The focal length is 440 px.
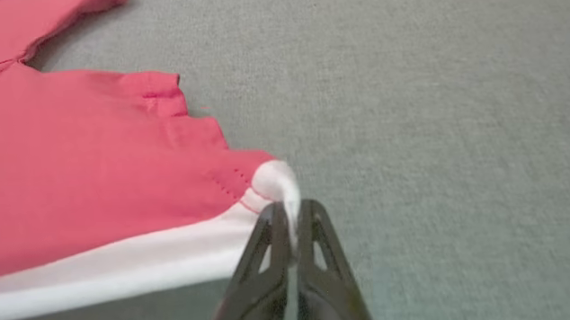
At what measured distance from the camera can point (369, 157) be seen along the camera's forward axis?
20.3cm

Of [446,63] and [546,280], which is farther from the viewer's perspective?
[446,63]

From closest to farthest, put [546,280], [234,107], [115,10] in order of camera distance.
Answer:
[546,280]
[234,107]
[115,10]

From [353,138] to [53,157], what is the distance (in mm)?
133

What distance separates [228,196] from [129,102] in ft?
0.273

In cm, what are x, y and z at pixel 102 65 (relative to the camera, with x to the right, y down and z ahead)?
(-10.4, -5.4, 25.5)

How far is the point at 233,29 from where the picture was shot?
0.875 ft

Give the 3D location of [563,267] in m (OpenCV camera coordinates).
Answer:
(0.109, 0.042, 0.170)

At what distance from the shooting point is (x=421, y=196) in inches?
7.50

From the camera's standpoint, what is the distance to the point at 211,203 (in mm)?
167

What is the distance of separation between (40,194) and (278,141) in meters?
0.103

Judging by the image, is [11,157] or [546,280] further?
[11,157]

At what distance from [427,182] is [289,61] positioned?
0.101m

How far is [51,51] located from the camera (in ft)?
0.880

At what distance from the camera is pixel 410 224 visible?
0.183m

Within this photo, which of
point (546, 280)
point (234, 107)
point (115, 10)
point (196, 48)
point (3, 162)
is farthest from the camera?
point (115, 10)

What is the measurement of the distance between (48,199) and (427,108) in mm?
174

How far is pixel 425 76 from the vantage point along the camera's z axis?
0.759ft

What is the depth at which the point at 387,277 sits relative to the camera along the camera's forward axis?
171 millimetres

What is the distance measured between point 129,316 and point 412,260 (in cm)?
11.3

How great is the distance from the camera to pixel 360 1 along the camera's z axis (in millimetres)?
276

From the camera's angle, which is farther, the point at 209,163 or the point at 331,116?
the point at 331,116

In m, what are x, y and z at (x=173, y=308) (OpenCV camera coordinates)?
(-0.043, 0.058, 0.169)
